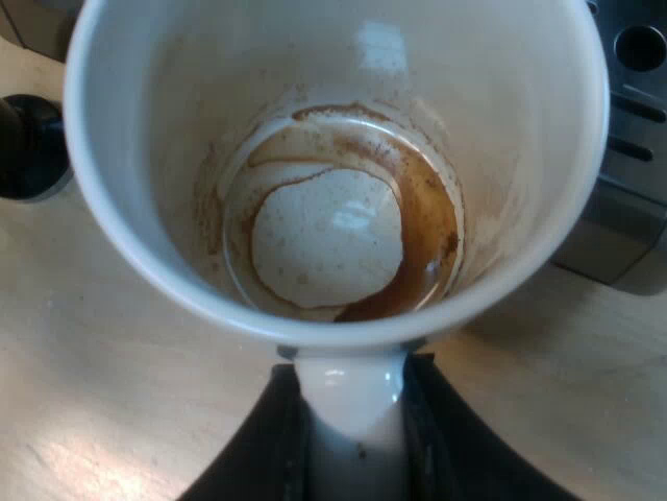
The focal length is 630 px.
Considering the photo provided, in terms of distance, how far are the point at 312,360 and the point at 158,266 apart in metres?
0.03

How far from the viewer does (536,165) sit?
0.12m

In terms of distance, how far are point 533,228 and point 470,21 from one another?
0.05m

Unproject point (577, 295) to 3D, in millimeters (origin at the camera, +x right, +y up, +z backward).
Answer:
(103, -15, -280)

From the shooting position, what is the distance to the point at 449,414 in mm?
91

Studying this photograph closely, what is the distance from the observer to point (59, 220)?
0.976 ft

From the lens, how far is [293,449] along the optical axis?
0.08 metres

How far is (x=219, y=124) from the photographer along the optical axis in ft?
0.47

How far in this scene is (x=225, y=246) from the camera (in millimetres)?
154

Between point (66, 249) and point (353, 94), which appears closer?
point (353, 94)

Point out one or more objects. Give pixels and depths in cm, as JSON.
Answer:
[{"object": "black tamper knob", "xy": [26, 146], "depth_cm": 28.5}, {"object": "wooden table", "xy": [125, 397], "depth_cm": 28.0}, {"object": "mug", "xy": [156, 209], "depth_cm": 11.9}]

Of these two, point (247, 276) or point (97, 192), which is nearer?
point (97, 192)

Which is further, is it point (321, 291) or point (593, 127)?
point (321, 291)

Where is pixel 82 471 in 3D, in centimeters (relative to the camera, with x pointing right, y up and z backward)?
(-11.1, -8.9, -27.5)

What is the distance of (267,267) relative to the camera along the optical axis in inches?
6.31

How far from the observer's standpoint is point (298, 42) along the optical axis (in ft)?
0.46

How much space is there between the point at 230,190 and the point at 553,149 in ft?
0.26
